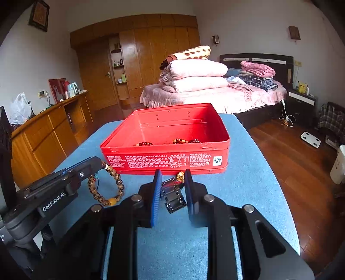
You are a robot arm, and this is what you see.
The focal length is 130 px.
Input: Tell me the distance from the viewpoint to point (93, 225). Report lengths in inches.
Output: Approx. 1.9 in.
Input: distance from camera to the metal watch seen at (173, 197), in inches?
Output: Approx. 4.1 in.
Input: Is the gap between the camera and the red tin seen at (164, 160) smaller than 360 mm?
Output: Yes.
